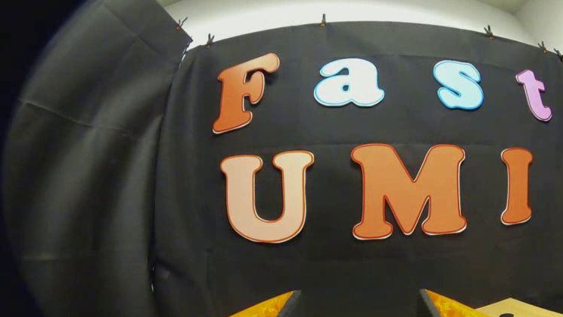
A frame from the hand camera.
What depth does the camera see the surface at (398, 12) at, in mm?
I'd say 857 mm.
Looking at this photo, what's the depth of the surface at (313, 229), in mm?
Roughly 699 mm from the viewpoint.
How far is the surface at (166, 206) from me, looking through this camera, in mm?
Maybe 797 mm.
